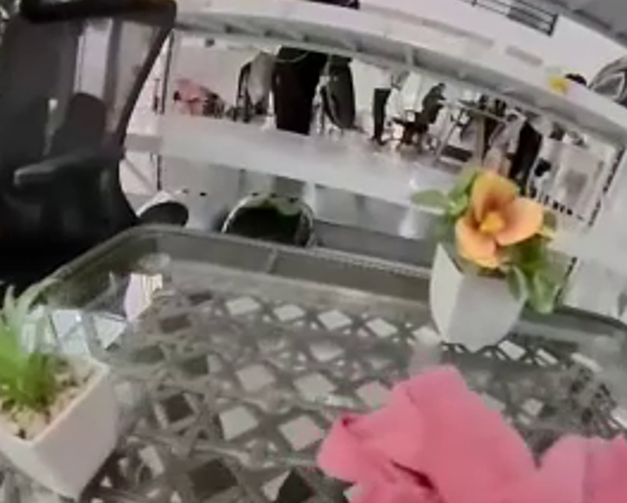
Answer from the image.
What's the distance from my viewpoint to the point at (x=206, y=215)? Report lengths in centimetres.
Approximately 136.3 centimetres.

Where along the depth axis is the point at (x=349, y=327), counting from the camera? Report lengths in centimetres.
That's 31.2 centimetres.

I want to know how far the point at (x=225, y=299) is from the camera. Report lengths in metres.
Roughly 0.347 metres.

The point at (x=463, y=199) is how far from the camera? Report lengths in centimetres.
That's 22.7 centimetres.

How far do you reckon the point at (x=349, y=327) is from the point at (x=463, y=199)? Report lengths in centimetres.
14.8 centimetres or so.

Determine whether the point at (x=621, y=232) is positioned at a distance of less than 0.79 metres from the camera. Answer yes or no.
No

